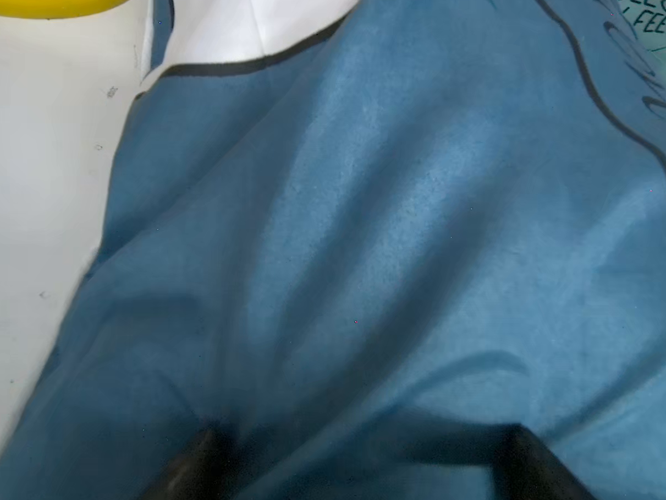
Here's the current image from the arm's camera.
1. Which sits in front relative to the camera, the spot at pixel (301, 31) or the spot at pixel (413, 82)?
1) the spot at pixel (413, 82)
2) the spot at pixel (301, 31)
1
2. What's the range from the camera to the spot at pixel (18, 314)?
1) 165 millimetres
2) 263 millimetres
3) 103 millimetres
1
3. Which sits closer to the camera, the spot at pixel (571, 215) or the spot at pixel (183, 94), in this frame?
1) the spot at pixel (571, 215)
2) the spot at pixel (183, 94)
1
